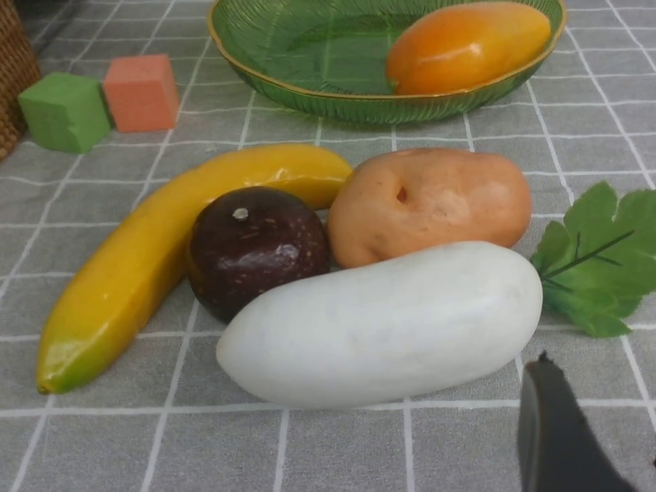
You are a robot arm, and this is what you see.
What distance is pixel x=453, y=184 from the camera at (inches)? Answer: 10.2
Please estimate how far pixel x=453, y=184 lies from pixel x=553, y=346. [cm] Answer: 8.3
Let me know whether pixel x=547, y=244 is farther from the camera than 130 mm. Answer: yes
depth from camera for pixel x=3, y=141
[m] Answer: 0.402
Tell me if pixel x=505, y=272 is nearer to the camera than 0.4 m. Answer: yes
